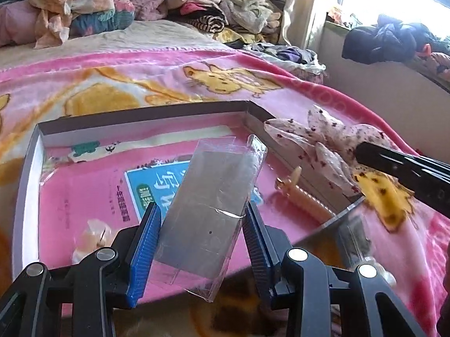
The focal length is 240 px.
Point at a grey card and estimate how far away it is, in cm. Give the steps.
Location: (212, 211)
Endpoints: (175, 194), (241, 217)
Size in the image = √((241 - 175)² + (217 - 194)²) = 70 px
Actual size ≈ 3.5 cm
Depth = focal length · actual size / size in the image = 240 · 3.5 / 70 = 12.0 cm
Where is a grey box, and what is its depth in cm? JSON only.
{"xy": [23, 175], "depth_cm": 17.3}
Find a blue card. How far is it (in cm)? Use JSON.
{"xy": [153, 187], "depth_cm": 23.0}
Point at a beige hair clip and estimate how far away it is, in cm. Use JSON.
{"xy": [303, 199], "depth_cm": 22.3}
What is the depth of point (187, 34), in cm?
101.8
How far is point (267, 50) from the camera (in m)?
1.436
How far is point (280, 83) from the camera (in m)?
0.553
